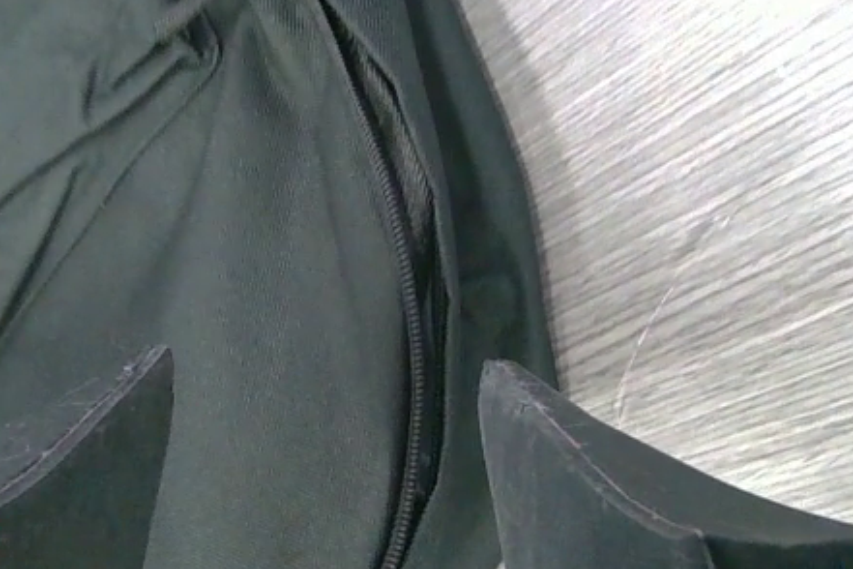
The bag @ (134, 84) should sit in the middle of the final image. Trimming is not allowed, only adding canvas: which side, right or left?
left
From the viewpoint of someone looking back toward the camera, is the bag @ (134, 84) on their left or right?
right
